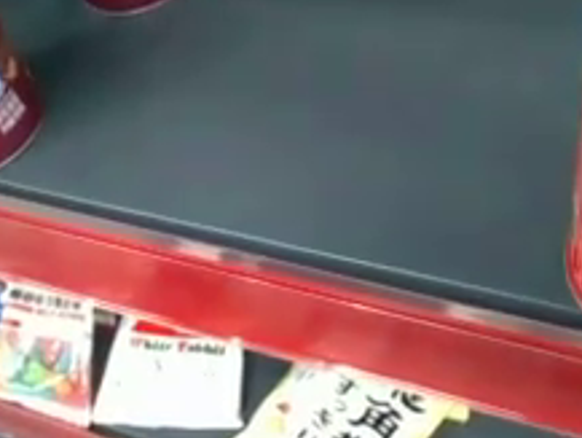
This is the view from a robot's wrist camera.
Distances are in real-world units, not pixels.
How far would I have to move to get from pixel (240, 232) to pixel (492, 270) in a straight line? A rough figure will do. 4 inches
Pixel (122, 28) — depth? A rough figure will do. 17 inches
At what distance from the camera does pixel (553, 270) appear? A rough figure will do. 12 inches
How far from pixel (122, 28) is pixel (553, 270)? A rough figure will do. 9 inches
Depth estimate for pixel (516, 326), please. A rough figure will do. 12 inches
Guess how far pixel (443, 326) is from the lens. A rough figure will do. 12 inches
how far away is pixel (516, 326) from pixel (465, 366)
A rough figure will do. 1 inch
